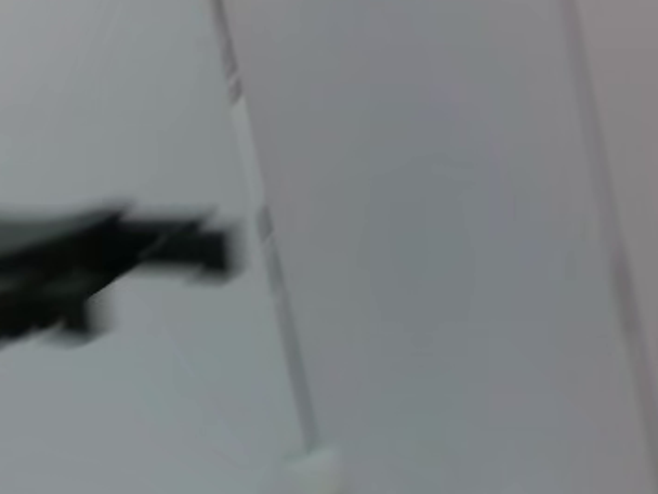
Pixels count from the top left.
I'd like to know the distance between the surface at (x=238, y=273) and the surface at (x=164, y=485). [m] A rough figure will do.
around 0.20 m
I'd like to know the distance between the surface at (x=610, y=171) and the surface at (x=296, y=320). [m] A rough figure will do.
around 0.39 m
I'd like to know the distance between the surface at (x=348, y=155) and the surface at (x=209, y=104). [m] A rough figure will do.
around 0.17 m
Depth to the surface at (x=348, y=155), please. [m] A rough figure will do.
around 0.90 m
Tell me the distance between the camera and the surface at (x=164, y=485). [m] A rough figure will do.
around 0.95 m
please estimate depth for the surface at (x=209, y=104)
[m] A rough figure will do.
around 1.00 m
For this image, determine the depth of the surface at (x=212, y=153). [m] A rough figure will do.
around 1.00 m
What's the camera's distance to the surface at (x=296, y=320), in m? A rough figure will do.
around 1.01 m
